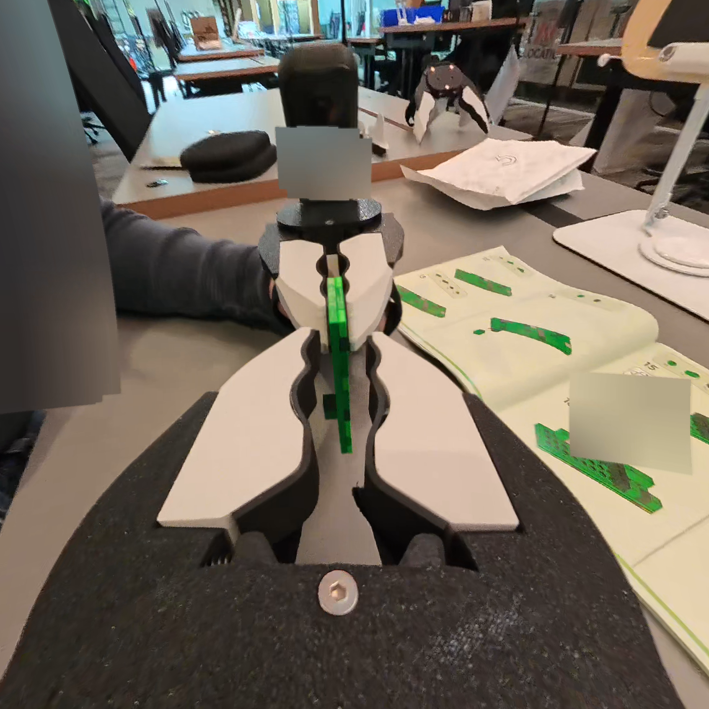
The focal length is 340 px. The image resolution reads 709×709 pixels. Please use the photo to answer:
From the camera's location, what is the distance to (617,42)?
1.59m

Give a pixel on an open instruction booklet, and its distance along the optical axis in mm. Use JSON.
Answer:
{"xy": [549, 349], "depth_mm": 263}

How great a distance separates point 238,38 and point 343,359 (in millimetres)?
6120

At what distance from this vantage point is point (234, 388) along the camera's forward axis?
94 mm

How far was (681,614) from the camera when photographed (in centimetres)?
15.7

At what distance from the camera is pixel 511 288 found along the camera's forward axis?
13.81 inches

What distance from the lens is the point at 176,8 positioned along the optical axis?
14.598 ft

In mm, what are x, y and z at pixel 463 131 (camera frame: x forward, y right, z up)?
(716, 225, 460)

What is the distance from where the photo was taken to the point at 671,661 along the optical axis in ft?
0.48

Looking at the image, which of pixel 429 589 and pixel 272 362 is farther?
pixel 272 362

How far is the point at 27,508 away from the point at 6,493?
57 mm

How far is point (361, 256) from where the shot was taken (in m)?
0.19

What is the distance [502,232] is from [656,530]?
364 millimetres

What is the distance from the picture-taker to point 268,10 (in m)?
4.87

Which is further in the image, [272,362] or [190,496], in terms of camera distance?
[272,362]

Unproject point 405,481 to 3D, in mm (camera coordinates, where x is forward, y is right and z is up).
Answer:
(70, 11, -26)

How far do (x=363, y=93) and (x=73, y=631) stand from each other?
1.50 meters

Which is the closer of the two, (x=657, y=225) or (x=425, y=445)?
(x=425, y=445)
